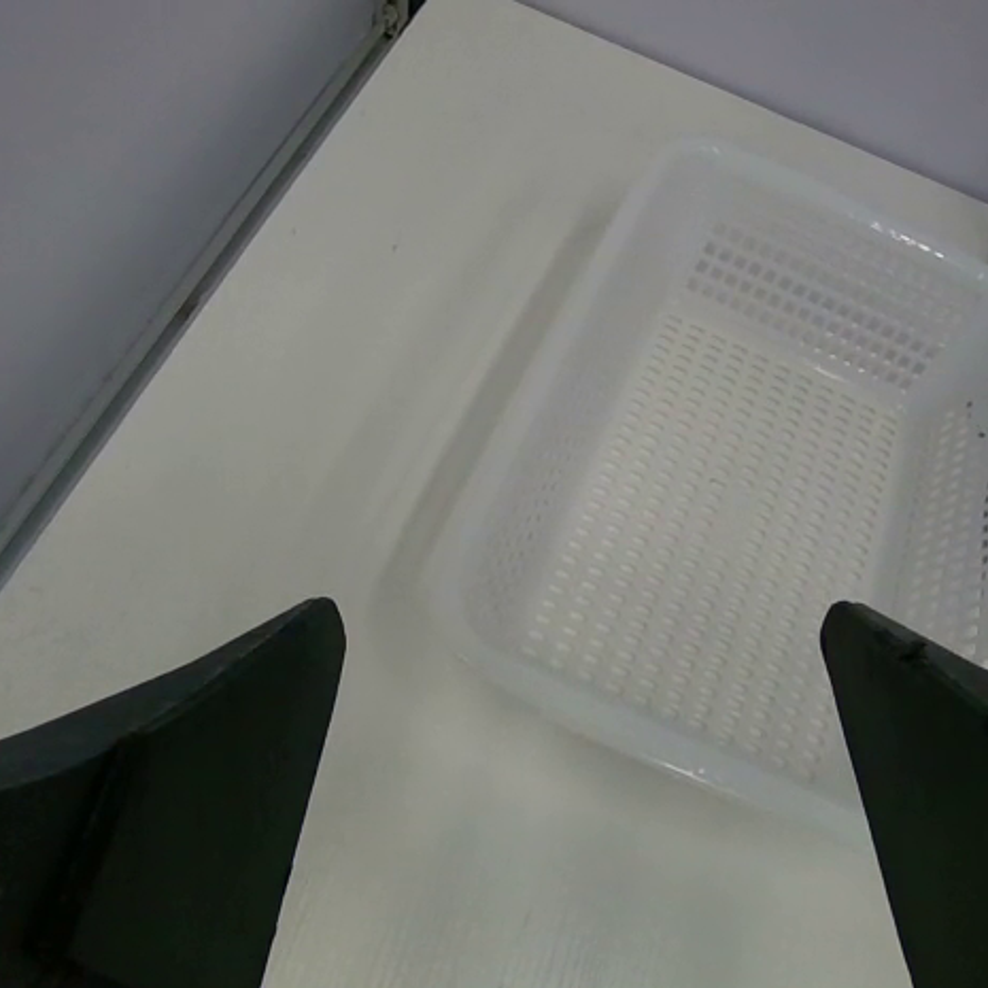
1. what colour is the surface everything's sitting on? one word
white
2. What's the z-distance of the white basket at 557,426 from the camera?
I'd say 40.5 cm.
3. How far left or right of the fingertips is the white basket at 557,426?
Probably 2.0 cm left.
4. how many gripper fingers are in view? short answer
two fingers
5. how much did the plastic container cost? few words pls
can't tell from the photo
